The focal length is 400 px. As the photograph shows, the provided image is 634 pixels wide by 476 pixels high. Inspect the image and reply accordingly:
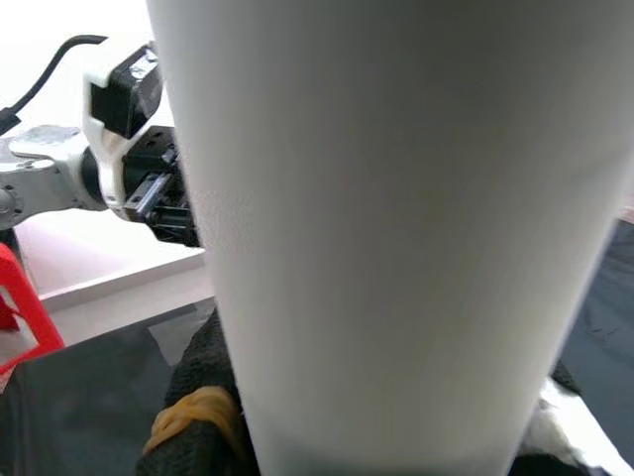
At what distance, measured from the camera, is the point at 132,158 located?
227 mm

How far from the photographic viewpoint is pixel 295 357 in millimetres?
56

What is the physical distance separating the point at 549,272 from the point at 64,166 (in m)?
0.301

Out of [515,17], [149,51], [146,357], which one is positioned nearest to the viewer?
[515,17]

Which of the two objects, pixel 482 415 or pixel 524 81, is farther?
pixel 482 415

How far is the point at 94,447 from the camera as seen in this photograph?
291 millimetres

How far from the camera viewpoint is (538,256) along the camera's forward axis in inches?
1.81

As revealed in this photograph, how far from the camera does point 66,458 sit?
28.4 cm

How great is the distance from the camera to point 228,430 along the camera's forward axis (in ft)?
0.216

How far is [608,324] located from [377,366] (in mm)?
486

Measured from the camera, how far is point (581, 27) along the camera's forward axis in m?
0.036

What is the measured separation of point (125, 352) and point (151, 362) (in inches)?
1.14

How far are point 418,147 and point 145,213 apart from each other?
21.6 centimetres

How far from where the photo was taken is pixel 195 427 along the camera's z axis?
0.064m

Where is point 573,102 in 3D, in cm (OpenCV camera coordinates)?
(2.5, -1.2, 3.9)

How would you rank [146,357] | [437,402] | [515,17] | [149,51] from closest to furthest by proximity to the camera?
[515,17] < [437,402] < [149,51] < [146,357]

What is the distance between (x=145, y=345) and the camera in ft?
1.225

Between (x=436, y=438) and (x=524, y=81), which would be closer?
(x=524, y=81)

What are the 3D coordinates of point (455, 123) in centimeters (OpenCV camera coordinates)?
(1.3, -1.1, 3.9)

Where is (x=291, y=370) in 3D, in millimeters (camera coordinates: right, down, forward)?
(-4, 20, 57)

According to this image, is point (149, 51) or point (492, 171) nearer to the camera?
point (492, 171)

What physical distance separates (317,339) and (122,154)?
21.4 cm
